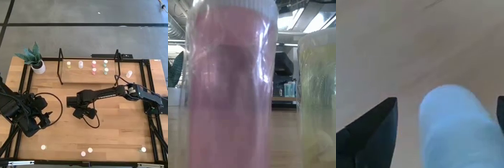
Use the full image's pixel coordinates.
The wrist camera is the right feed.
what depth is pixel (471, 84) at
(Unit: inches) 4.8 in.
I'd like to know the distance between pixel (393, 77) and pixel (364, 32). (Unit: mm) 27 mm.
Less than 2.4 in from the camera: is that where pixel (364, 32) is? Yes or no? No.
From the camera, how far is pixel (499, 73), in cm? 12.2 cm.
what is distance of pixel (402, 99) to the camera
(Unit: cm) 12.5 cm.
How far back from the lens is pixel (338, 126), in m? 0.128 m.
